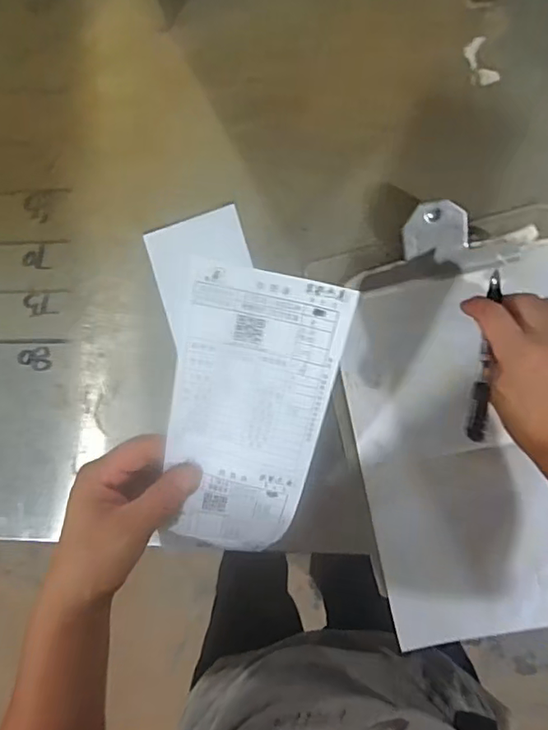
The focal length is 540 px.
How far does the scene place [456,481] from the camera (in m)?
0.496

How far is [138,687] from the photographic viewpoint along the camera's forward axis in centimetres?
119.6

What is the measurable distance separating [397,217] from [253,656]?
0.491 metres

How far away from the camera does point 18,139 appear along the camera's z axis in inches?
21.61

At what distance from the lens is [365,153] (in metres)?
0.523

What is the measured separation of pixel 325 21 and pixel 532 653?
4.105 ft

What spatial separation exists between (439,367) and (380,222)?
0.142 meters

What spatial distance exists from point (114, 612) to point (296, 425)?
1.141 m

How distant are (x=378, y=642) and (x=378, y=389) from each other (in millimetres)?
294

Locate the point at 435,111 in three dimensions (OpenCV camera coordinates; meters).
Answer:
(0.146, -0.228, 0.523)

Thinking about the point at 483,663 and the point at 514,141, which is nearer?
the point at 514,141

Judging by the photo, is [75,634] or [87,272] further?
[87,272]

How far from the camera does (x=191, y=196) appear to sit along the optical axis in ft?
1.737

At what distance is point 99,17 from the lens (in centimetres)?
55.5

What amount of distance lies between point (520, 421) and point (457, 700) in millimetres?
304

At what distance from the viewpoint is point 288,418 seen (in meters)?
0.333

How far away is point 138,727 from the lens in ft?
3.807

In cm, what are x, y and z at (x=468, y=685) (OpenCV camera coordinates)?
(19.7, 32.8, 53.9)

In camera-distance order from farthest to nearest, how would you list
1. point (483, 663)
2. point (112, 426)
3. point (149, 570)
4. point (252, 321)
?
point (149, 570)
point (483, 663)
point (112, 426)
point (252, 321)

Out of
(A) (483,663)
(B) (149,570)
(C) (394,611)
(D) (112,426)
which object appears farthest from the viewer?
(B) (149,570)

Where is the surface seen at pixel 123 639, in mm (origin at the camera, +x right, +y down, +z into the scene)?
(-357, 653, 1225)

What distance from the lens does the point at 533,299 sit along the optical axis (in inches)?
16.67
